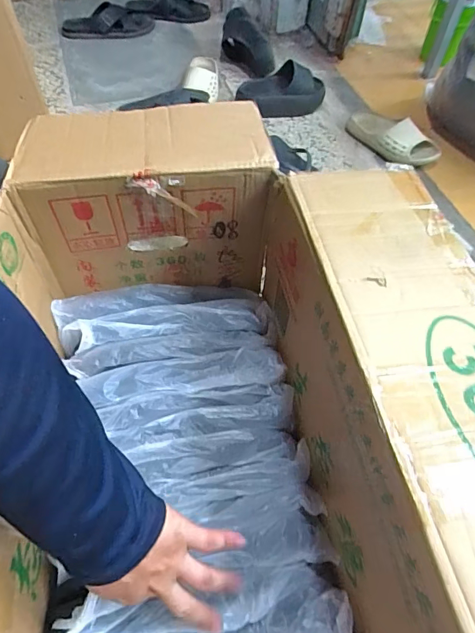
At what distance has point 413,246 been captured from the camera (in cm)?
41.0

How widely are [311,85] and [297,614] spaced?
1.098 metres

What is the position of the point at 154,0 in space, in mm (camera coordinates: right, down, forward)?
(-261, -998, 1307)

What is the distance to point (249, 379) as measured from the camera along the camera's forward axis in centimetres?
53.8

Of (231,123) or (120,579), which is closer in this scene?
(120,579)

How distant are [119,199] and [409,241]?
31.4 centimetres

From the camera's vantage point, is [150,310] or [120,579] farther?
[150,310]

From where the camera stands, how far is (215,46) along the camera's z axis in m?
1.217

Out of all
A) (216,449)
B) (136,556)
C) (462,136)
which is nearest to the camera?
(136,556)

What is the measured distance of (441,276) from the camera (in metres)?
0.389

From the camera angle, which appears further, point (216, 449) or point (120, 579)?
point (216, 449)

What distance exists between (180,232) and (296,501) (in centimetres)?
34.8

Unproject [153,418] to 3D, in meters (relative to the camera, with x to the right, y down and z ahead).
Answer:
(-0.102, 0.124, 0.502)

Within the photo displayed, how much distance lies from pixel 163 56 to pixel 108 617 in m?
1.306

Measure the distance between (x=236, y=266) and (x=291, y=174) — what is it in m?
0.173

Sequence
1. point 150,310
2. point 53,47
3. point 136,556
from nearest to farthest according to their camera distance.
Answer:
1. point 136,556
2. point 150,310
3. point 53,47

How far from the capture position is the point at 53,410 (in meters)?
0.232

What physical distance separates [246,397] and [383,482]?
24.9 centimetres

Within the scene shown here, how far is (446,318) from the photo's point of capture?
0.359m

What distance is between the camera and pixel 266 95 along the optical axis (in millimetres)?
1014

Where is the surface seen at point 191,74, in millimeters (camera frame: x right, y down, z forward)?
(-119, -629, 1078)

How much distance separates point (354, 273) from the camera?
37.9 cm

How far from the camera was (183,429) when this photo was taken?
509 mm
